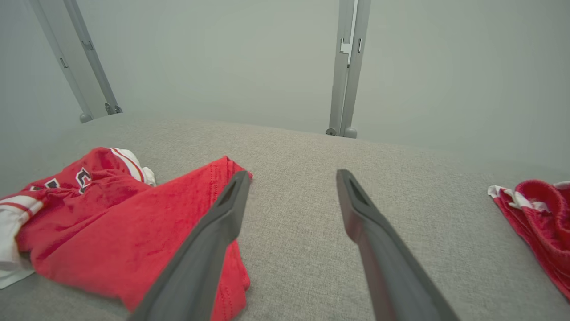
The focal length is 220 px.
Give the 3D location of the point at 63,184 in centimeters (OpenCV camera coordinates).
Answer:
(-24.5, 2.7, 23.4)

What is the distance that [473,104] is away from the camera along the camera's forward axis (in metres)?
0.582

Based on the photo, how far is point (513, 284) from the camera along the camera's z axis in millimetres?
177

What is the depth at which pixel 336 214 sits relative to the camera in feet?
0.799

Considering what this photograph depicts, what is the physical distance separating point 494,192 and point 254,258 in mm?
306

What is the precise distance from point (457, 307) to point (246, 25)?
29.96 inches

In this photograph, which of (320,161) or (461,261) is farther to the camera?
(320,161)

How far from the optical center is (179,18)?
2.316ft

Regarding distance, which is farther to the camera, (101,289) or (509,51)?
(509,51)

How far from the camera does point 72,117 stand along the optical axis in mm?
849

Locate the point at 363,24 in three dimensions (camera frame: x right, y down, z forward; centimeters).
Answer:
(21.0, -36.0, 57.2)

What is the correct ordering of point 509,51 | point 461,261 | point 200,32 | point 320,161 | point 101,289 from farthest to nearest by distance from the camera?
point 200,32 → point 509,51 → point 320,161 → point 461,261 → point 101,289

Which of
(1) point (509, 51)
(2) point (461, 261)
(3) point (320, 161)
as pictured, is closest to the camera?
(2) point (461, 261)

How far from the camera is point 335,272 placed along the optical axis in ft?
0.629

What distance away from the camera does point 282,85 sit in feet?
2.368

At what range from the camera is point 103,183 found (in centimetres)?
21.9

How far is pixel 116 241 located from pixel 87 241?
21 mm

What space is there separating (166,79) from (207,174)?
0.793 m

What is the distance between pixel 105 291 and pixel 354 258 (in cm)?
20.2

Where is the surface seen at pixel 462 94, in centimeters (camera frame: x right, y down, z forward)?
(48.5, -17.9, 57.9)

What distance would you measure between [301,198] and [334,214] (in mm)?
43

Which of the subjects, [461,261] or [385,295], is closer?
[385,295]

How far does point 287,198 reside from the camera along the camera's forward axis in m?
0.266
